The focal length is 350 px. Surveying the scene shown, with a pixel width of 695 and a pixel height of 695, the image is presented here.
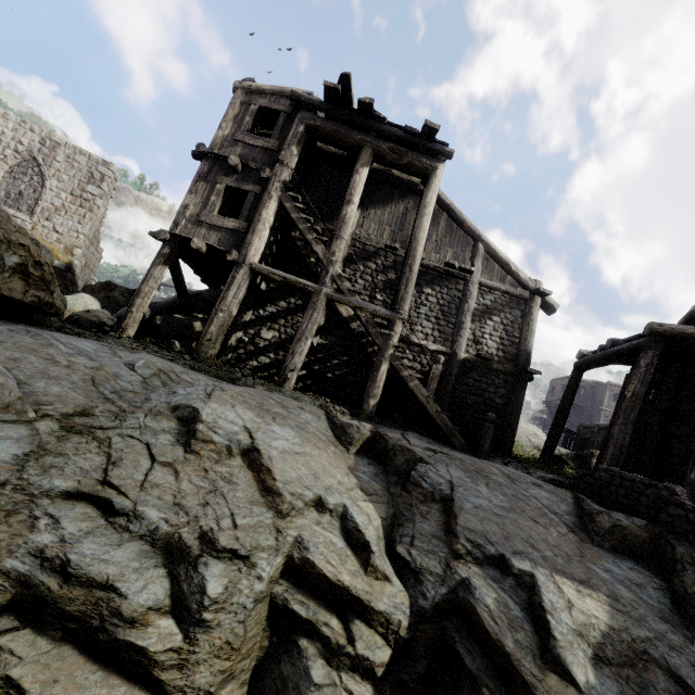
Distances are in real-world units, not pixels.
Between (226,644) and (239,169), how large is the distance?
1095 centimetres

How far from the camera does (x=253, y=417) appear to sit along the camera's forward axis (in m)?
6.16

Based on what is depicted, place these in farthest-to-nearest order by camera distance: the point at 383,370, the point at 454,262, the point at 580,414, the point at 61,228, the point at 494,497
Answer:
the point at 580,414 → the point at 61,228 → the point at 454,262 → the point at 383,370 → the point at 494,497

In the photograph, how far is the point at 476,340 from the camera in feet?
40.6

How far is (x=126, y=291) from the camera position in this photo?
1753cm

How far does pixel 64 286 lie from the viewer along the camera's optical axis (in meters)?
17.8

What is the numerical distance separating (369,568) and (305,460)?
74.4 inches

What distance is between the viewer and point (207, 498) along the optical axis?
15.7ft

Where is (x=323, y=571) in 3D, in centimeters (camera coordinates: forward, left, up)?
(485, 34, -313)

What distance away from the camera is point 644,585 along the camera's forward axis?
5.48 meters

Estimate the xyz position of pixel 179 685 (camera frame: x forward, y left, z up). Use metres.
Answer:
(3.84, 1.85, -3.74)

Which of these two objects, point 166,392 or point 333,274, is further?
point 333,274

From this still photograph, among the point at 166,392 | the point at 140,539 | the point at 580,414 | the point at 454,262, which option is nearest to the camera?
the point at 140,539

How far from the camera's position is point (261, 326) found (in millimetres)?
11883

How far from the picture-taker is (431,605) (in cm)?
531

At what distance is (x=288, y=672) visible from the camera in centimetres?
455

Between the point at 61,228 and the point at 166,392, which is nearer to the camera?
the point at 166,392

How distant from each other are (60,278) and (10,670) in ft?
62.8

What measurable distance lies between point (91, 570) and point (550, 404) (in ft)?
153

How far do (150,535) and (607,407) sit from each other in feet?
138

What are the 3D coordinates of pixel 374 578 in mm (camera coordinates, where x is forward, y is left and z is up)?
(5156, -395, -3424)

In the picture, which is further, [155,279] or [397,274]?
[397,274]

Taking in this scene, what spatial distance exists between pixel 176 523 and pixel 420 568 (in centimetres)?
380
